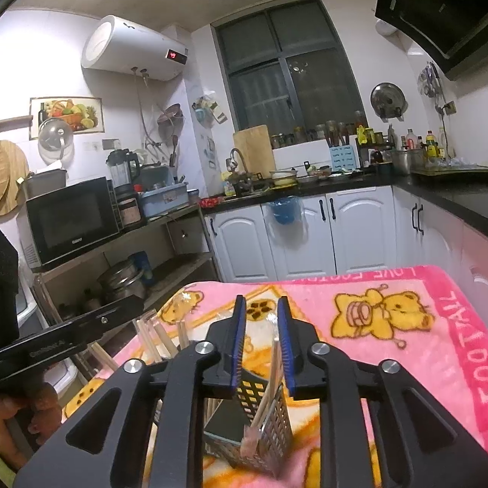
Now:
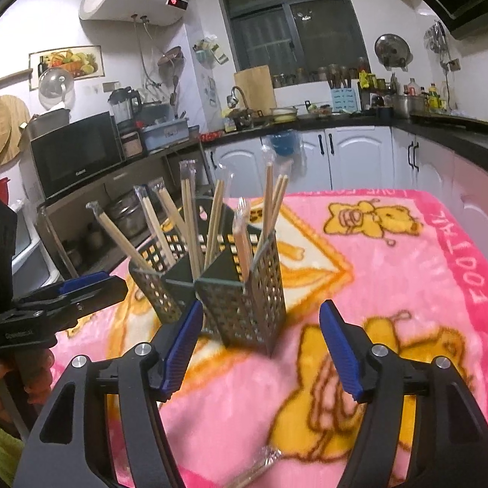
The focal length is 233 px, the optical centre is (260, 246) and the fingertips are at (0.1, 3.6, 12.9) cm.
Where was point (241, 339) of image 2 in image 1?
[248, 465]
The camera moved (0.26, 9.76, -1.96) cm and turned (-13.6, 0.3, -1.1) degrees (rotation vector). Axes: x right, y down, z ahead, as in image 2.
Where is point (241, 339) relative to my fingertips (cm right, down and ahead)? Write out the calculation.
Match in image 1: (248, 465)
Lens distortion: too large to triangulate
Depth by eye: about 25.1 cm
Right of the camera: about -2.2 cm
Down from the camera: about 10.7 cm
From the fingertips = (right, down, depth) - fingertips = (-2.2, 10.7, 25.1) - (0.1, 3.6, 12.9) = (-2.3, 7.1, 12.2) cm
Between the fingers? no
